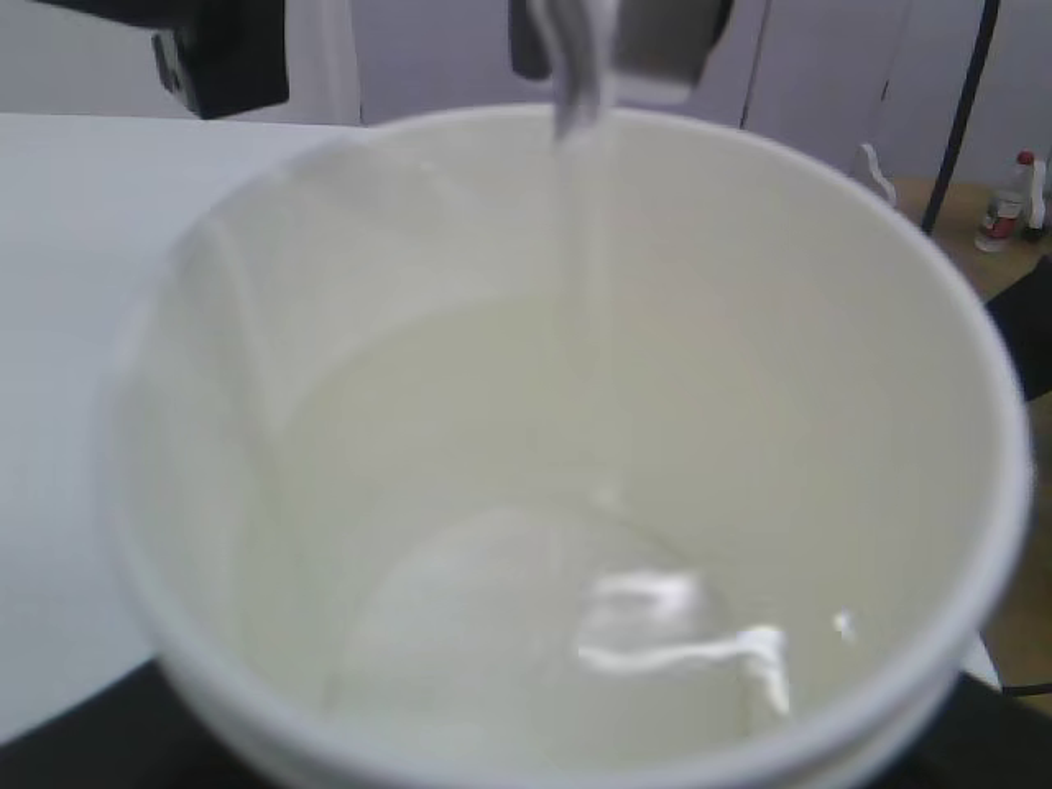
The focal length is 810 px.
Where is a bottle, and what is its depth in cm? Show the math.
Pixel: (995, 230)
Edge pixels: (986, 250), (1030, 151)
Size in the image = √((1030 - 986)² + (250 - 151)²) = 108 px
True size ≈ 19.9 cm
Depth = focal length · true size / size in the image = 810 · 19.9 / 108 = 149.2 cm
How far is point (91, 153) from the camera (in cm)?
48.9
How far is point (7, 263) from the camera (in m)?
0.39
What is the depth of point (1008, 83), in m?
1.39
